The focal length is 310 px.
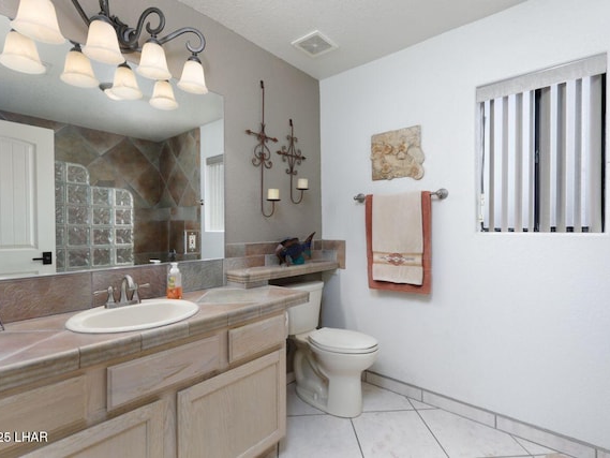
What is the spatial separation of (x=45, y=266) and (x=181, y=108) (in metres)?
1.00

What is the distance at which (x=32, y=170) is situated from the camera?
4.21ft

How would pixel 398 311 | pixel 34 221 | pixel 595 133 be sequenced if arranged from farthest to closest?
pixel 398 311
pixel 595 133
pixel 34 221

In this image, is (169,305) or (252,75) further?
(252,75)

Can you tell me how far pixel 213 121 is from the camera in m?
1.89

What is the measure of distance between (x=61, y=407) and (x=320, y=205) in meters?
2.06

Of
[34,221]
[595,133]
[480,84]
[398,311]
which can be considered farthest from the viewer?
[398,311]

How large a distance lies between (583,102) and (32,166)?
101 inches

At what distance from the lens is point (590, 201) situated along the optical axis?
1547mm

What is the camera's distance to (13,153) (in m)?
1.24

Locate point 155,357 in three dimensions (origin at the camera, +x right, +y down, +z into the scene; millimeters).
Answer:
(-509, 441, 1088)

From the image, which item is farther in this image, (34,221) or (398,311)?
(398,311)

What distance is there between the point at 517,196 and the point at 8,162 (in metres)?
2.43

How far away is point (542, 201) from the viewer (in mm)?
1696

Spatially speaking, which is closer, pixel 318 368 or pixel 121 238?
pixel 121 238

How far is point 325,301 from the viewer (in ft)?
8.58

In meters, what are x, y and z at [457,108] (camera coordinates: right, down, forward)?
(0.95, -0.75, 1.93)

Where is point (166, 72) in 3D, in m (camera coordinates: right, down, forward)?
(-0.67, -0.76, 1.54)

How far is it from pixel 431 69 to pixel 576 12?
730 mm

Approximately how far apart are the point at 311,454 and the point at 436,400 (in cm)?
93

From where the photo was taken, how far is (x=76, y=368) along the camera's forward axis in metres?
0.90

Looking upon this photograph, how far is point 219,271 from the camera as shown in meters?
1.88

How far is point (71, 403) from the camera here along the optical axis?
900mm
